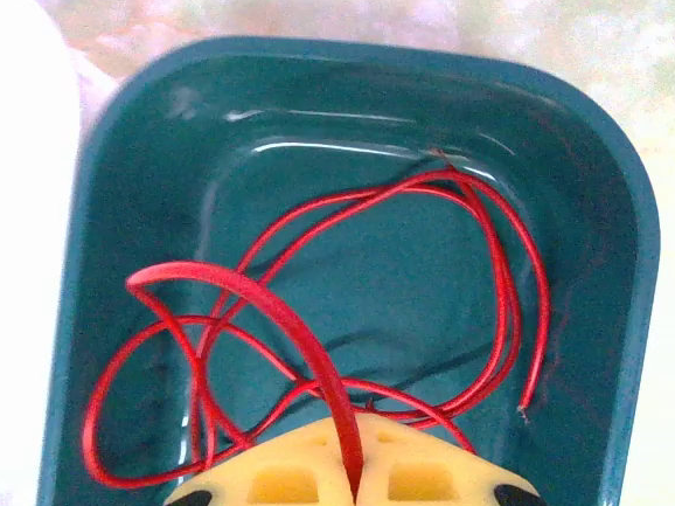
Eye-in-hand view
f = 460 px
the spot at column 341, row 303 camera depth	18.7 centimetres
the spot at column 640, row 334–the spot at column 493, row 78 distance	7.6 centimetres
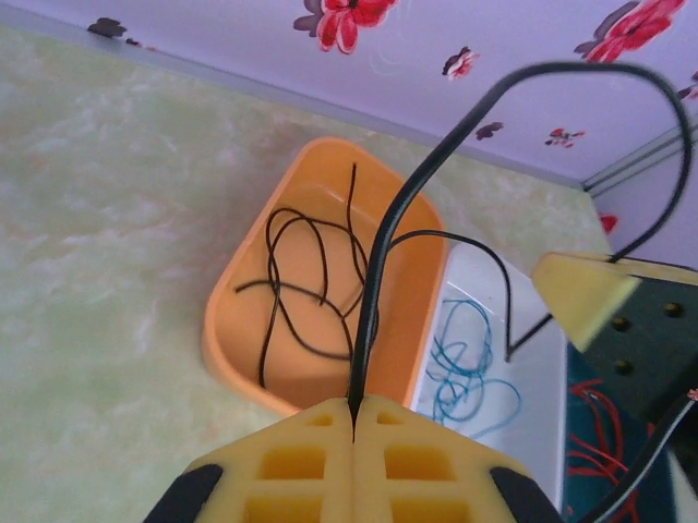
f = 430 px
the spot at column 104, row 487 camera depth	26.0 centimetres
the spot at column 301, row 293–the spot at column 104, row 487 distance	19.5 centimetres
